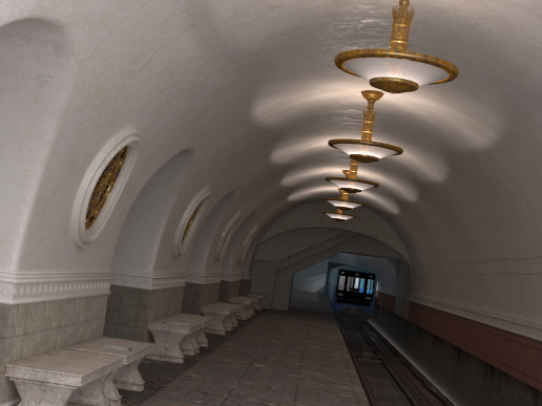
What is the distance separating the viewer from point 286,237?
3254 centimetres

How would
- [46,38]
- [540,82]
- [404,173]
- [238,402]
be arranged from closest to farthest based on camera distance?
1. [46,38]
2. [540,82]
3. [238,402]
4. [404,173]

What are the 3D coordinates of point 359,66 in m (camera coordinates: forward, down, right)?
(7.46, -1.09, 0.71)

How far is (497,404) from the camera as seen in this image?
16.2 meters

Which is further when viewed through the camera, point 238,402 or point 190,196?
point 190,196

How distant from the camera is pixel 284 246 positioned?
107 feet

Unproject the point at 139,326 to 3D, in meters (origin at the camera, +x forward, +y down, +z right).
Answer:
(13.07, 1.74, -1.85)

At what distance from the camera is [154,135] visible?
383 inches

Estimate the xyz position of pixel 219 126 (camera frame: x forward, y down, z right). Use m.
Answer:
(11.85, -0.97, -0.66)

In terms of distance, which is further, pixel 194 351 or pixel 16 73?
pixel 194 351

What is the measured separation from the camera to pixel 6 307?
7.12 m

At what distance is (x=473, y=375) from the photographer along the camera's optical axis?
1885 cm

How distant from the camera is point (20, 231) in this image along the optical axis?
23.5 feet

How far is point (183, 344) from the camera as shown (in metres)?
14.4

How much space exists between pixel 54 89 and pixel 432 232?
695 inches

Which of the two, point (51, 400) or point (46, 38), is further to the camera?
point (51, 400)

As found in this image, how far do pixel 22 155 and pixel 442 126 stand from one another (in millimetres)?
7633

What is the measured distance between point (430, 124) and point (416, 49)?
3.80m

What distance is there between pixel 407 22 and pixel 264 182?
12.4m

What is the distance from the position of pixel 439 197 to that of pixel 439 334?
5918 millimetres

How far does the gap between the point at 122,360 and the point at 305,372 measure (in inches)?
222

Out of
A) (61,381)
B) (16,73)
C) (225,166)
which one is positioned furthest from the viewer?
(225,166)

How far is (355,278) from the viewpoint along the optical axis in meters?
48.1
